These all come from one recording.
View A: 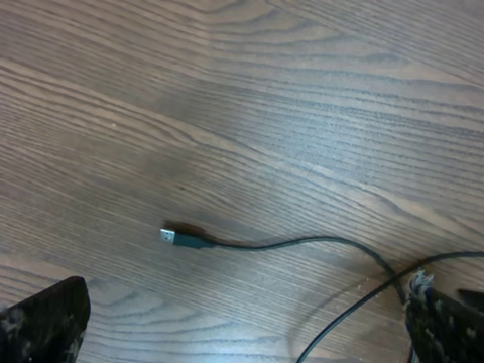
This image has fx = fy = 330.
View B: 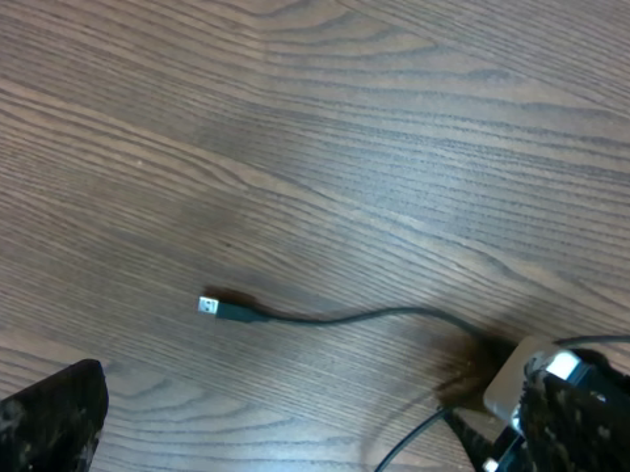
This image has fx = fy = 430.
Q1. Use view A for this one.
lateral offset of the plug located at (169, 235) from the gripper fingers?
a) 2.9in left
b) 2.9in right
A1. a

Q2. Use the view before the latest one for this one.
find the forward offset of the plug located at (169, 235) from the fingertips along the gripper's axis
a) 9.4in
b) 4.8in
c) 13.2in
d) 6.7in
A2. d

